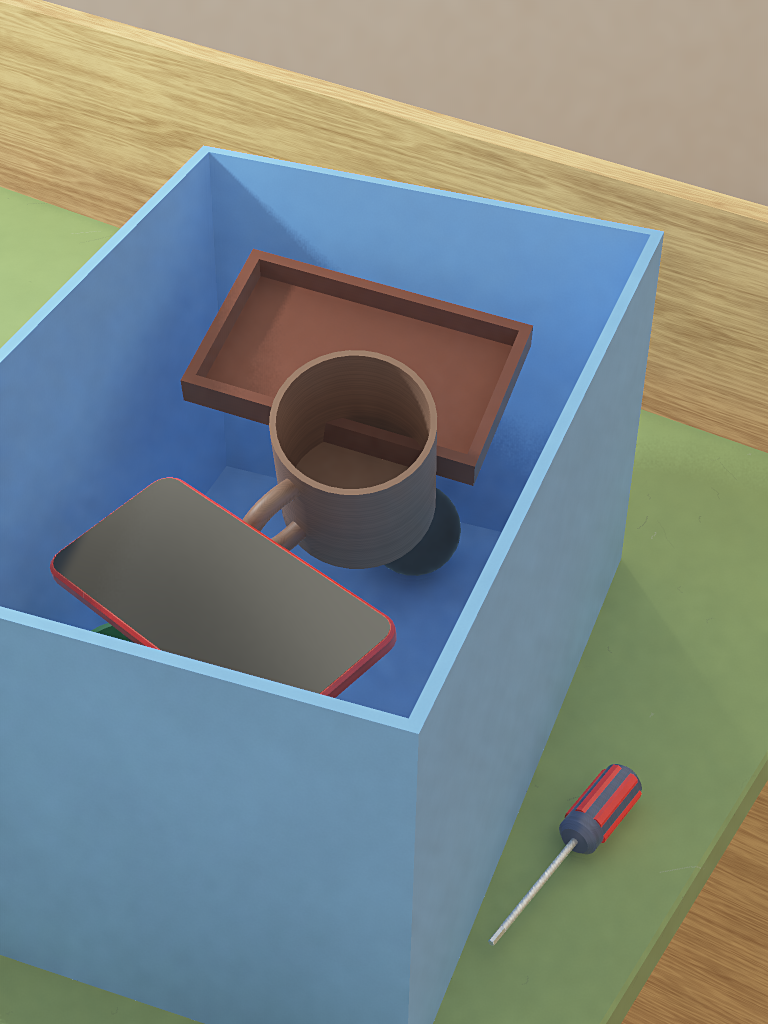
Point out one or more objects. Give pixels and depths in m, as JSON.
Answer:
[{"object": "screwdriver", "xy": [587, 824], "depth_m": 0.820}, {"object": "tray", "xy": [366, 315], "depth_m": 0.898}]

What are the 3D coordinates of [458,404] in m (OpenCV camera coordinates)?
(0.038, -0.055, 0.864)

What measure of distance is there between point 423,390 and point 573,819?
0.221 meters

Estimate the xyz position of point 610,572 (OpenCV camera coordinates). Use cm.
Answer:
(13.1, 3.5, 97.7)

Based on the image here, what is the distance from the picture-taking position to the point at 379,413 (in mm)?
837

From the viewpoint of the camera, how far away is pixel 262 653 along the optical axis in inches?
27.79

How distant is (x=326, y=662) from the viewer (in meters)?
0.697

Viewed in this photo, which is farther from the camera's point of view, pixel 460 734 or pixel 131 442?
pixel 131 442

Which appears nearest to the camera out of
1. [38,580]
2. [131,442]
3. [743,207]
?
[38,580]

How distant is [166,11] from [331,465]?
2234 mm

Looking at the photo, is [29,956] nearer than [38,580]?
Yes

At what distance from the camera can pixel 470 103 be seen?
305.4cm

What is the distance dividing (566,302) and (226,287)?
205 mm

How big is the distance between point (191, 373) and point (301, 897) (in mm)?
297

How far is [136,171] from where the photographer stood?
1.337m

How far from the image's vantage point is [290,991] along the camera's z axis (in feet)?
2.347

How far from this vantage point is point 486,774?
0.740 metres

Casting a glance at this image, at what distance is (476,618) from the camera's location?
64.1cm
